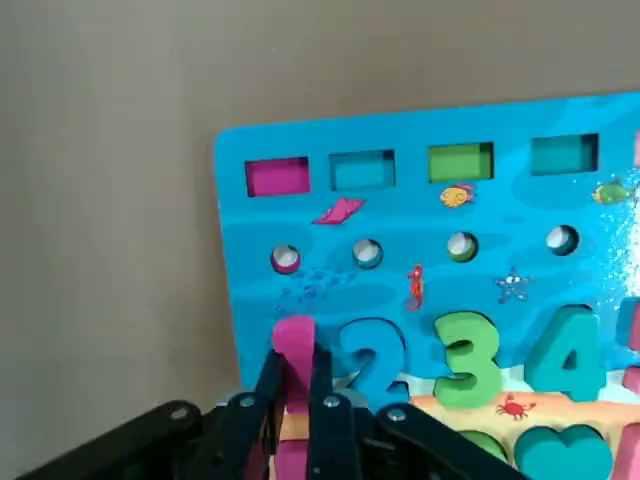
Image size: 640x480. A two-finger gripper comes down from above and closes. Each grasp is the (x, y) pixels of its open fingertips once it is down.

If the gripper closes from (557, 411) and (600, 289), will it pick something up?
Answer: Yes

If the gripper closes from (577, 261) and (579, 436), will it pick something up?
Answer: Yes

